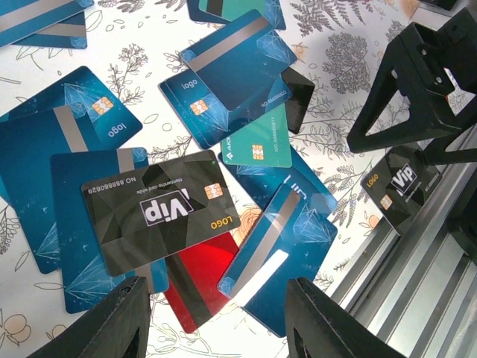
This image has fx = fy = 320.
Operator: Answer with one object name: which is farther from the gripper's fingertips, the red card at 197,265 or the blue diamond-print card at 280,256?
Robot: The blue diamond-print card.
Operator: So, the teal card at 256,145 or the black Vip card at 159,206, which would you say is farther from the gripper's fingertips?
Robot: The teal card.
